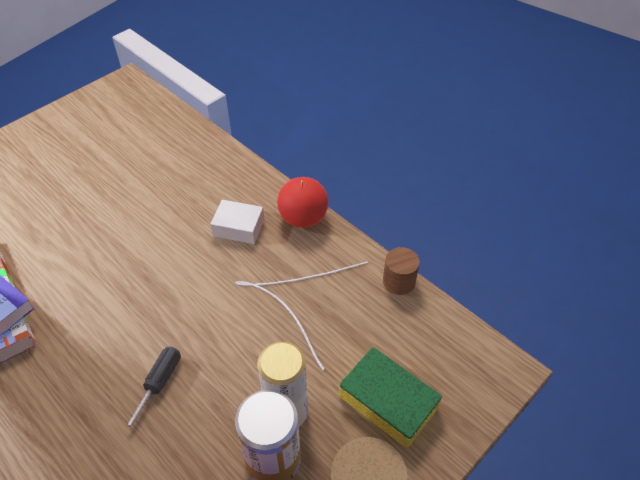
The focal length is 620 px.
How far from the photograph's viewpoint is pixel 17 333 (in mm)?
821

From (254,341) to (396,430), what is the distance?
22.9 cm

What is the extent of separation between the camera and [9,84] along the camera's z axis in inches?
108.32

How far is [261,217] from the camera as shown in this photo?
3.157ft

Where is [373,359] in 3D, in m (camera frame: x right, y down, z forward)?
(0.068, 0.152, 0.785)

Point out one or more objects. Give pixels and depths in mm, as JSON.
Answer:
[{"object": "can", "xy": [269, 435], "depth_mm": 635}, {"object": "screwdriver", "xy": [158, 376], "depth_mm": 785}]

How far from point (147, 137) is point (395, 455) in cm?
70.2

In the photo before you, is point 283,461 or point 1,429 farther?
point 1,429

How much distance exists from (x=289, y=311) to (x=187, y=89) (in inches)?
48.73

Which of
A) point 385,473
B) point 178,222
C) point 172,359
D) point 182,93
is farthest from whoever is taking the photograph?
point 182,93

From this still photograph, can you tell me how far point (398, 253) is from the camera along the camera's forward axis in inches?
34.43

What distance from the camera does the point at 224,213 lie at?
3.121 ft

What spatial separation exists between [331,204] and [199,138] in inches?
47.61

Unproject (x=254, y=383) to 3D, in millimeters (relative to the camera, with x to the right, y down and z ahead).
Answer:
(-85, 187, 804)

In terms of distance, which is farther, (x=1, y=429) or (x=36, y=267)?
(x=36, y=267)

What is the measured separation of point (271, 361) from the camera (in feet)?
2.214

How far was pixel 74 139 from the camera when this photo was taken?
1.105 meters

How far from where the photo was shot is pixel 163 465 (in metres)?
0.737
